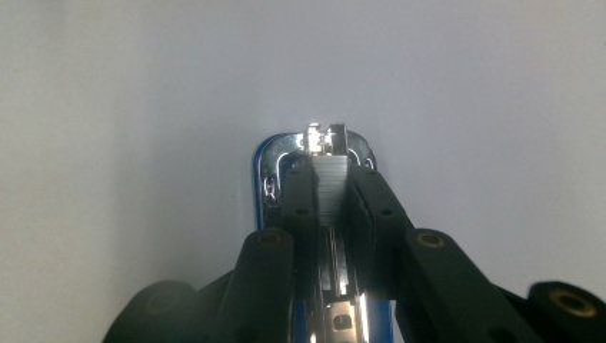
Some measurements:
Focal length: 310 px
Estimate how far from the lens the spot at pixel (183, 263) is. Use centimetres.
About 14.1 cm.
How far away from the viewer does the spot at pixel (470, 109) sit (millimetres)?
About 167 mm from the camera.
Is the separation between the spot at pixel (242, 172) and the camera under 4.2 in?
no
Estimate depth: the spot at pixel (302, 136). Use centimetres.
13.8 cm, roughly.
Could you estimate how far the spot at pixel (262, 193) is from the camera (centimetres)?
13.4 cm or so.
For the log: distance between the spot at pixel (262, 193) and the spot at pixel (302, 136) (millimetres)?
The distance is about 31 mm.
